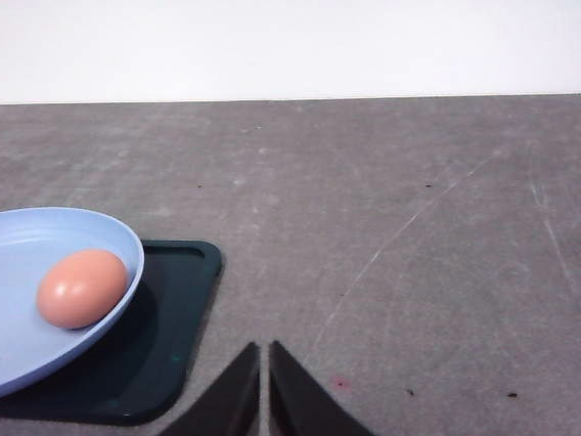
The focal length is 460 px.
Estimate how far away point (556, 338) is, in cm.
28.0
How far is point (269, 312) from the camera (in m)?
0.31
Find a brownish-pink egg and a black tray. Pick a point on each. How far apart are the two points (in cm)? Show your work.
Brownish-pink egg: at (84, 286), depth ≈ 27.7 cm
Black tray: at (127, 379), depth ≈ 26.3 cm
Difference across the image ≈ 5.9 cm
Depth difference = 27.7 − 26.3 = 1.4 cm
Distance = √(difference across the image² + depth difference²) = √(5.9² + 1.4²) = 6.1 cm
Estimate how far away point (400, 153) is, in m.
0.52
